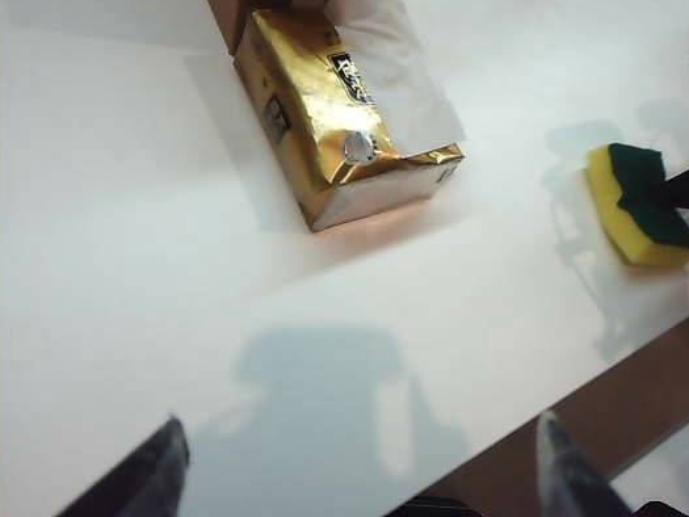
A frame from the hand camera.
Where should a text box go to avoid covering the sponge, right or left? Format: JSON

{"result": "left"}

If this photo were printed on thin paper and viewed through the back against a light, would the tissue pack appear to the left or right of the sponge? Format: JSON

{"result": "right"}

